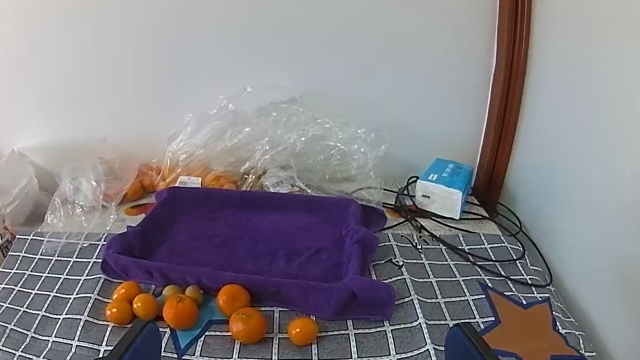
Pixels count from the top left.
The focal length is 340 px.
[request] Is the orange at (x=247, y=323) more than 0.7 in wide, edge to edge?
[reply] Yes.
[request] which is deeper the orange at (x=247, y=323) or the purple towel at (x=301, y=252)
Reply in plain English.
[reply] When the orange at (x=247, y=323) and the purple towel at (x=301, y=252) are compared by camera distance, the farther is the purple towel.
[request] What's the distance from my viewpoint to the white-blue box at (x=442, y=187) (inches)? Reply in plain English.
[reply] The depth of the white-blue box at (x=442, y=187) is 21.5 in.
